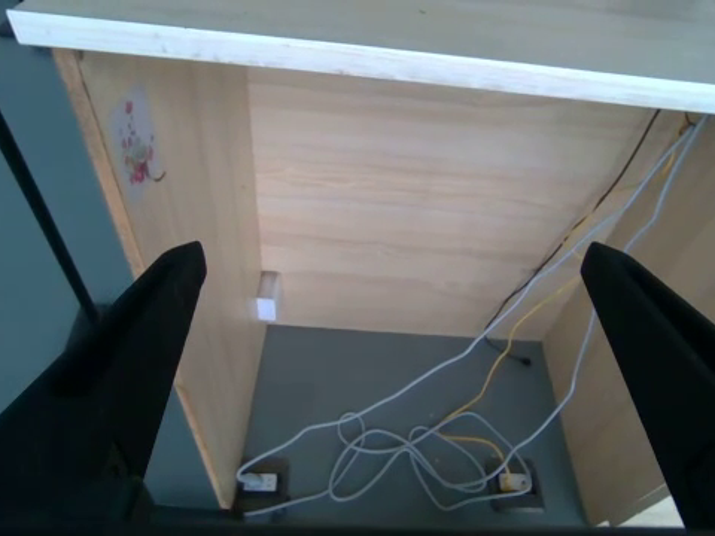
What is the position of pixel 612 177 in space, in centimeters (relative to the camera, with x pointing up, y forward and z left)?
(17.4, 97.8, -49.7)

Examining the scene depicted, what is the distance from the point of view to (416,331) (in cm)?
136.6

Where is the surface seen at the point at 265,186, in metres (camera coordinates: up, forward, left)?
(0.160, 1.009, 0.180)

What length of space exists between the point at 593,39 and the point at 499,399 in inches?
42.66

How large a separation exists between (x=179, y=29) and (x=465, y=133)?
0.737 meters

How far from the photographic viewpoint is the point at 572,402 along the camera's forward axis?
47.23 inches

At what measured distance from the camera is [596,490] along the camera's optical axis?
1.083m

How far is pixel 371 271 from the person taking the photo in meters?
1.195

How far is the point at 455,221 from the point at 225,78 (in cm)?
56.0

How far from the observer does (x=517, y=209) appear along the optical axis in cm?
104.5

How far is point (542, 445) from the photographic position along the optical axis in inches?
47.33

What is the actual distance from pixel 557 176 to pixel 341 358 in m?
0.676

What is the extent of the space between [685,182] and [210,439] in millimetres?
920

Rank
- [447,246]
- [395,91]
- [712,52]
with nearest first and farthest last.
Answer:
1. [712,52]
2. [395,91]
3. [447,246]

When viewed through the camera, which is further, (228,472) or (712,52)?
(228,472)

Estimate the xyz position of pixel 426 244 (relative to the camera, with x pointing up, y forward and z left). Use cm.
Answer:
(5.0, 112.7, -15.6)

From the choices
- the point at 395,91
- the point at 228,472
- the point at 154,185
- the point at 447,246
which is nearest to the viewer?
the point at 154,185

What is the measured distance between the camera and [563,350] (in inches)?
49.46

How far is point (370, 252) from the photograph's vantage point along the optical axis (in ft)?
3.761

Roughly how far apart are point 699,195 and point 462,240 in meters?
0.437

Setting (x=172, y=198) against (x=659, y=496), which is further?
(x=659, y=496)

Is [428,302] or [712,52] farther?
[428,302]

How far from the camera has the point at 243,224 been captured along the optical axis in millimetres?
926
